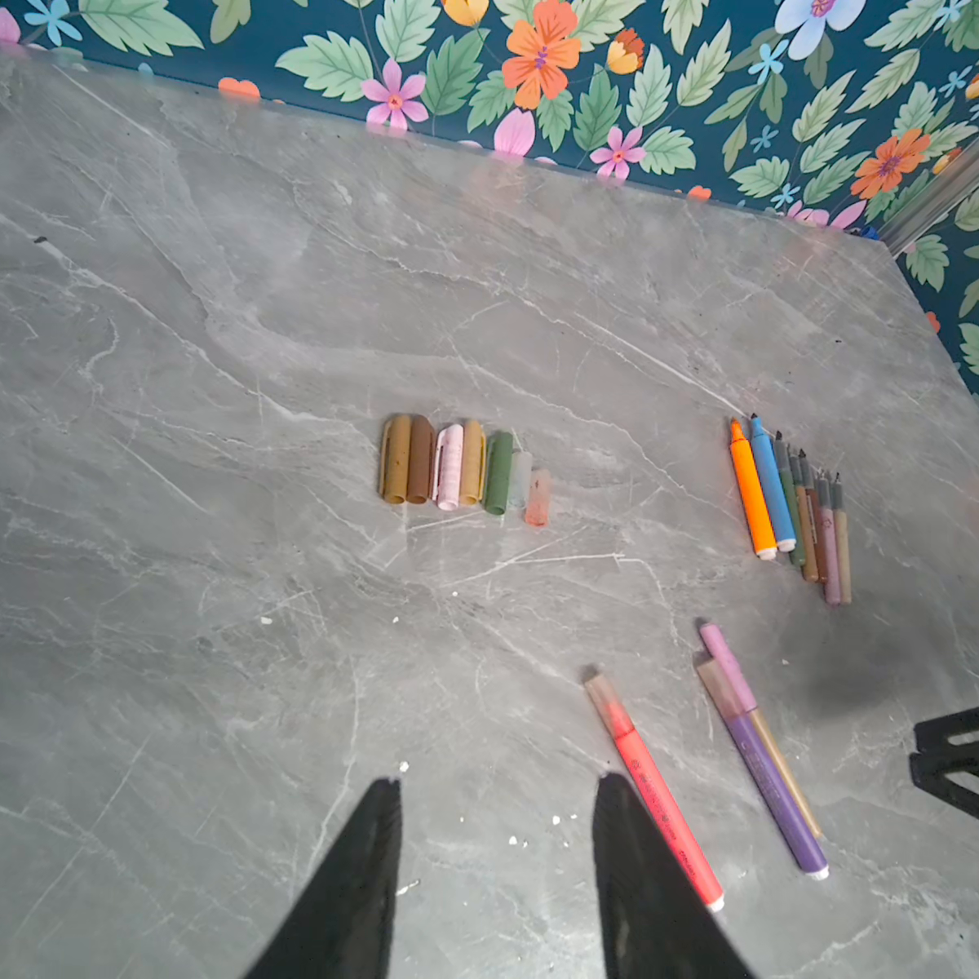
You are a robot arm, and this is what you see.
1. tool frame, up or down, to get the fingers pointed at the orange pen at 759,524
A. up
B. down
B
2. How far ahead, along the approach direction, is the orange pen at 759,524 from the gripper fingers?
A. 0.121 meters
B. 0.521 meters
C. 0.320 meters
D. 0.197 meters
C
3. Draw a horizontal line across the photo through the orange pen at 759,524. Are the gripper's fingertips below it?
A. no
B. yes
B
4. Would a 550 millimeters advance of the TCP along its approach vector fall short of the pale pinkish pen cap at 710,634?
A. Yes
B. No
B
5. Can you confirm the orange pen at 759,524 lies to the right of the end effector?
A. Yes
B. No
A
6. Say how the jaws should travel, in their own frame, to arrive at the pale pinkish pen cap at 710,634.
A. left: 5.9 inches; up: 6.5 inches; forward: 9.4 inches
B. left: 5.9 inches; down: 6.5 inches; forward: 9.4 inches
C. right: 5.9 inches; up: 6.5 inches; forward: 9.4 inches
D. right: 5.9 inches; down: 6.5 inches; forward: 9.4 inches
D
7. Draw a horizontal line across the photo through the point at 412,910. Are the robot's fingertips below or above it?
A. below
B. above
B
